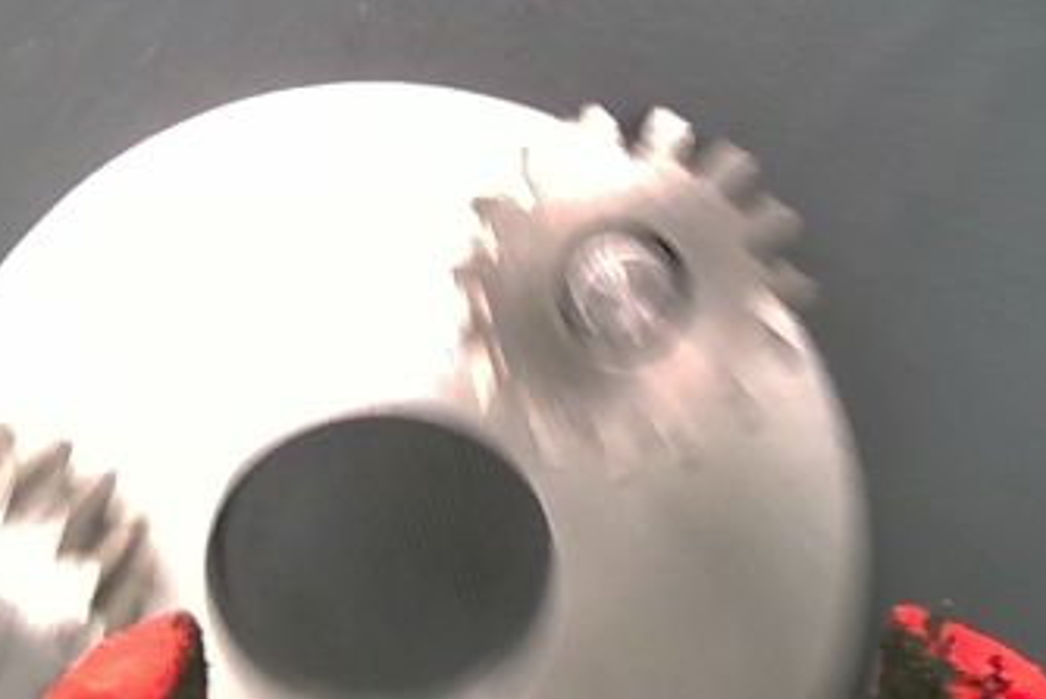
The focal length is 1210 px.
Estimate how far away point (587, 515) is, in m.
0.164
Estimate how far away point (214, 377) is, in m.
0.159
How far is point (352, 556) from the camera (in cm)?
16.7
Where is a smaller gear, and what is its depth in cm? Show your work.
Pixel: (634, 293)
Endpoints: (615, 121), (653, 448)
Size in pixels = sqrt((653 - 615)^2 + (448 - 121)^2) = 329 px
Actual size: about 4.4 cm
Depth = focal length * actual size / size in pixels = 1210 * 4.4 / 329 = 16.2 cm
